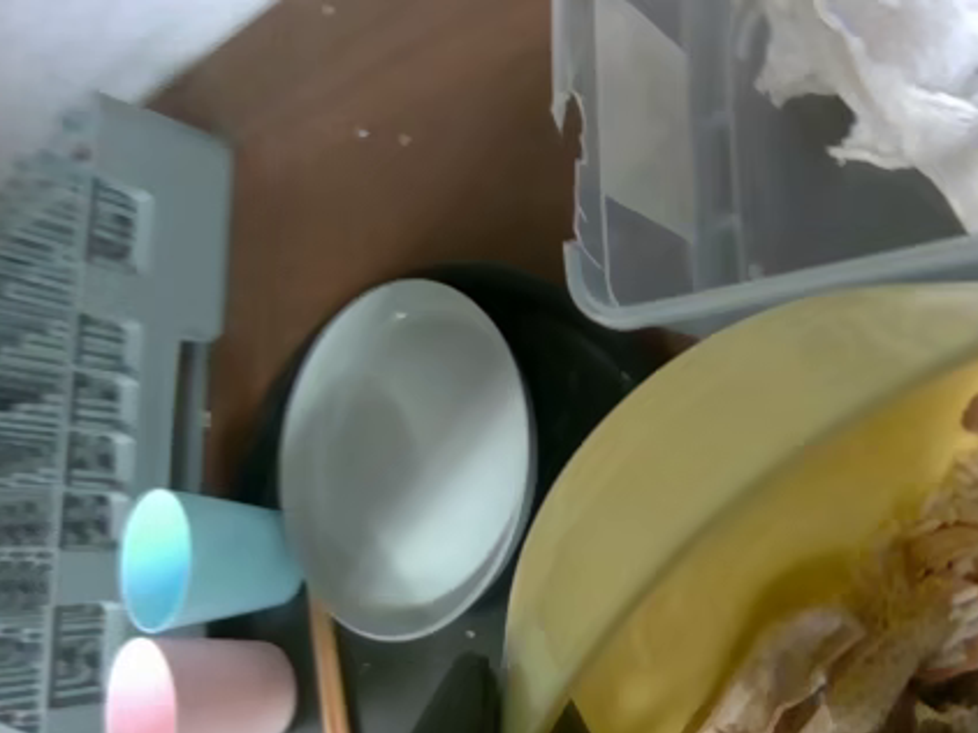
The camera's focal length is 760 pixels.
* **width of the light blue cup in scene:** 94 millimeters
